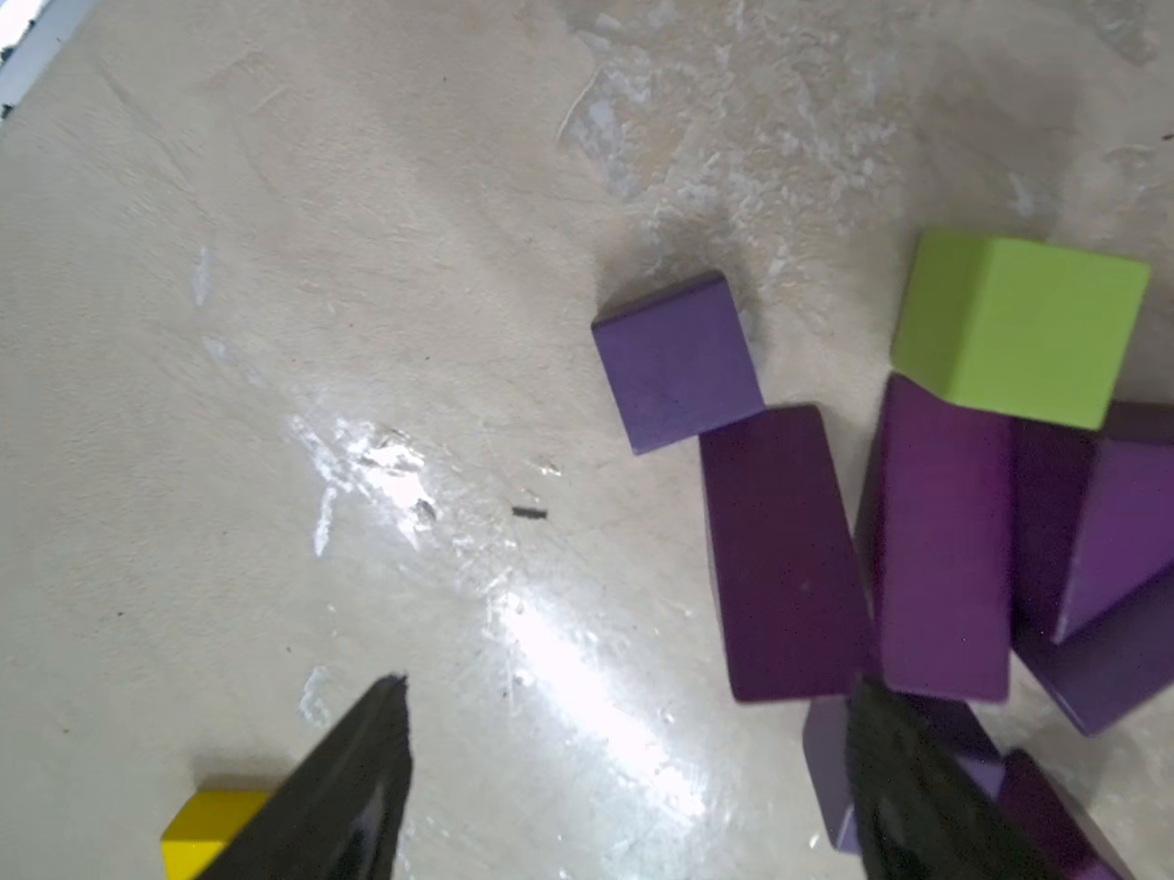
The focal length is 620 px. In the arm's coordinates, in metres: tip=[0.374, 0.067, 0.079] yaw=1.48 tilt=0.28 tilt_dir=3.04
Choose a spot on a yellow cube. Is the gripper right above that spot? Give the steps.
Yellow cube: pixel (214, 817)
Where the gripper would land: (630, 522)
Error right in the image ≈ -0.112 m
Error up in the image ≈ -0.079 m
Image right, in the arm's axes = (cos(yaw), sin(yaw)) = (cos(1.48), sin(1.48)) = (0.091, 0.996)
Image up, in the arm's axes = (-sin(yaw), cos(yaw)) = (-0.996, 0.091)
Move = error right · image right + error up · image up = -0.112 · (0.091, 0.996) + (-0.079) · (-0.996, 0.091) = (0.068, -0.119) m
Target = tip + move = (0.374, 0.067) + (0.068, -0.119) = (0.442, -0.052) m
Distance to move = √(0.068² + (-0.119)²) = 0.137 m
Lined up (within 0.02 m)? 0.137 ≥ 0.02, so no
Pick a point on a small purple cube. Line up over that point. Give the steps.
Small purple cube: pixel (957, 725)
Where the gripper would land: (630, 522)
Error right in the image ≈ 0.073 m
Error up in the image ≈ -0.034 m
Image right, in the arm's axes = (cos(yaw), sin(yaw)) = (cos(1.48), sin(1.48)) = (0.091, 0.996)
Image up, in the arm's axes = (-sin(yaw), cos(yaw)) = (-0.996, 0.091)
Move = error right · image right + error up · image up = 0.073 · (0.091, 0.996) + (-0.034) · (-0.996, 0.091) = (0.041, 0.070) m
Target = tip + move = (0.374, 0.067) + (0.041, 0.070) = (0.415, 0.137) m
Distance to move = √(0.041² + 0.070²) = 0.081 m
Already lined up (within 0.02 m)? 0.081 ≥ 0.02, so no
